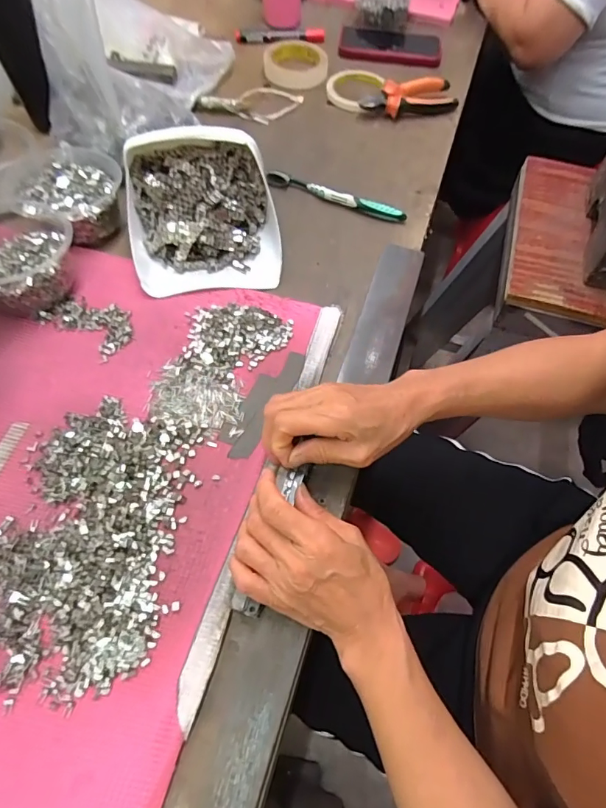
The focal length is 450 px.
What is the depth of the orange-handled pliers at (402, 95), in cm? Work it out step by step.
Edges: (360, 107), (456, 98)
Real size across the line of sight ~ 14.2 cm
Size in pixels = sqrt((456 - 360)**2 + (107 - 98)**2) = 96 px
Depth = focal length * real size / size in pixels = 450 * 14.2 / 96 = 66.6 cm
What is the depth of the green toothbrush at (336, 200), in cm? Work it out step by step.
Edges: (266, 176), (405, 219)
Real size across the line of sight ~ 18.3 cm
Size in pixels = sqrt((405 - 266)**2 + (219 - 176)**2) = 145 px
Depth = focal length * real size / size in pixels = 450 * 18.3 / 145 = 56.8 cm
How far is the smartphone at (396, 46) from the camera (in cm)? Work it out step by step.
Edges: (338, 42), (441, 52)
Real size across the line of sight ~ 17.2 cm
Size in pixels = sqrt((441 - 338)**2 + (52 - 42)**2) = 103 px
Depth = focal length * real size / size in pixels = 450 * 17.2 / 103 = 75.1 cm
